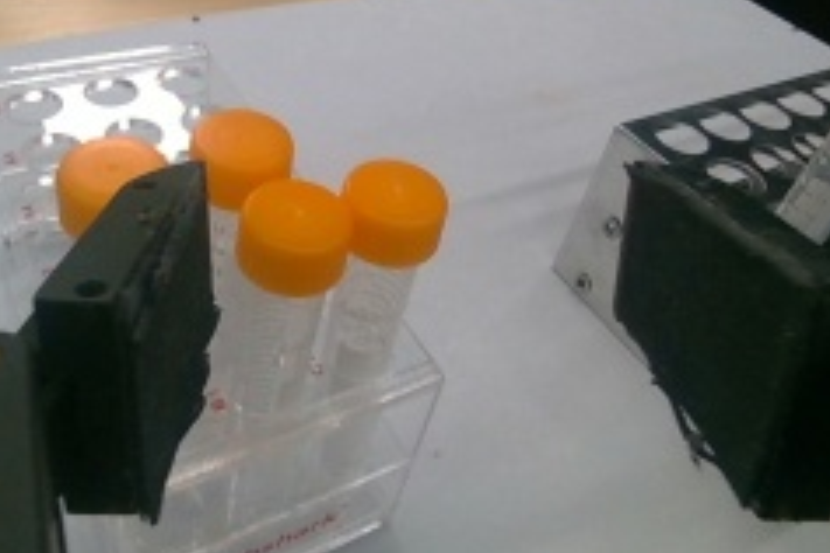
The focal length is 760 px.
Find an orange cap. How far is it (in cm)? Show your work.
Location: (295, 215)
Endpoints: (292, 180), (292, 295)
Apparent size = 295 - 180 = 115 px
True size ≈ 2.2 cm
Depth = focal length * true size / apparent size = 760 * 2.2 / 115 = 14.5 cm
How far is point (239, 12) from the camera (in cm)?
43.8
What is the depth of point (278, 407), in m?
0.163
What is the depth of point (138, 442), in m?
0.074
